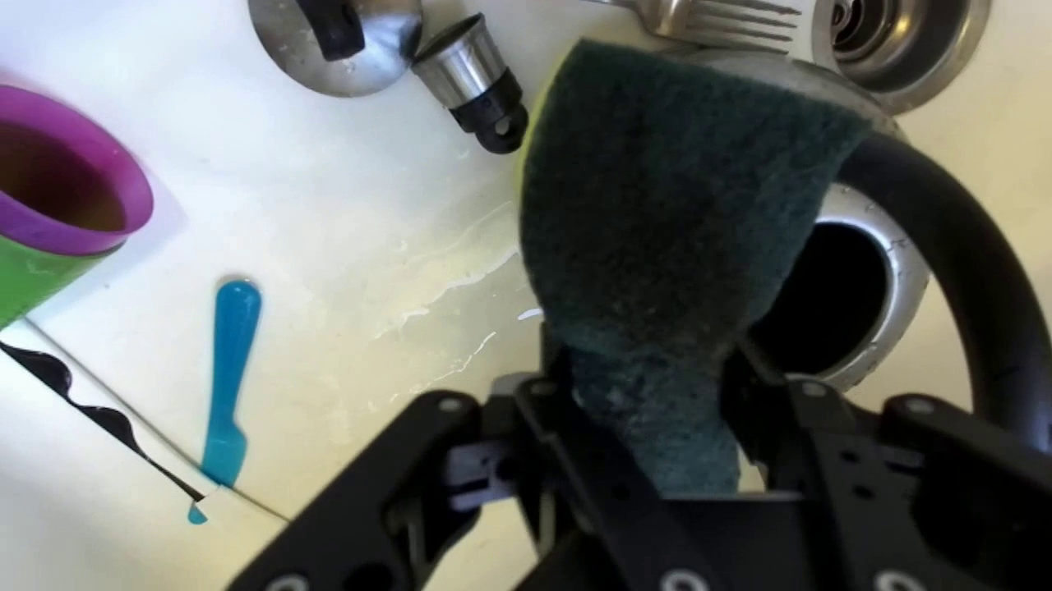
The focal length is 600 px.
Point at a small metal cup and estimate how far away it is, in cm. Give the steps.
Location: (468, 75)
Endpoints: (442, 31), (505, 153)
Span in pixels = √((505 - 442)² + (153 - 31)²) = 137 px
Physical span ≈ 6.3 cm
Depth = focal length · physical span / span in pixels = 600 · 6.3 / 137 = 27.6 cm
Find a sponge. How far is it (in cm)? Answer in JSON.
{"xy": [673, 197], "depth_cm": 12.0}
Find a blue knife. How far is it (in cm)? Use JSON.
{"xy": [235, 377], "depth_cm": 34.7}
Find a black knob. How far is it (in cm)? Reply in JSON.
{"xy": [335, 31], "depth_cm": 24.2}
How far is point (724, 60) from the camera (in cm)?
27.2
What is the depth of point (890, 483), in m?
0.090
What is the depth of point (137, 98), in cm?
28.0
